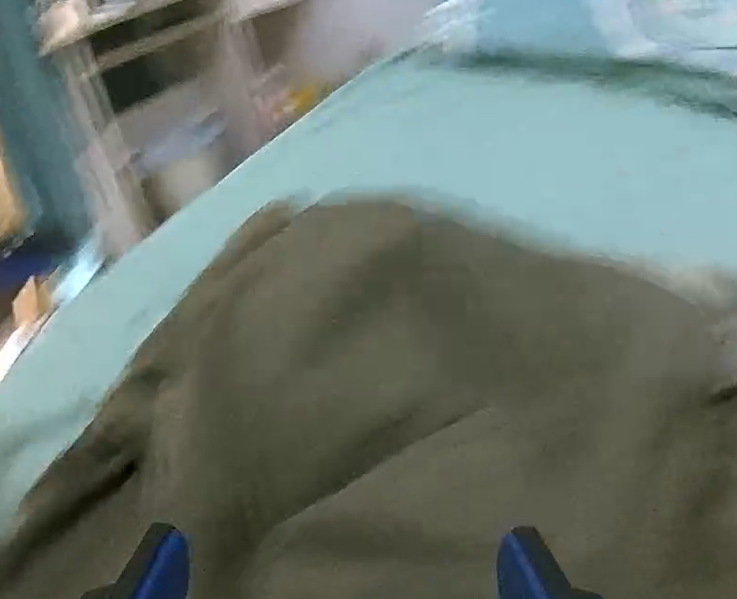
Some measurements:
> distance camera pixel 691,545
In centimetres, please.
20.9 centimetres
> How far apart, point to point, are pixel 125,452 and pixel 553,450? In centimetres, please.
24.0 centimetres
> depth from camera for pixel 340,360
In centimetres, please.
28.4 centimetres
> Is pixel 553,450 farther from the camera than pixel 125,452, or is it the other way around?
pixel 125,452
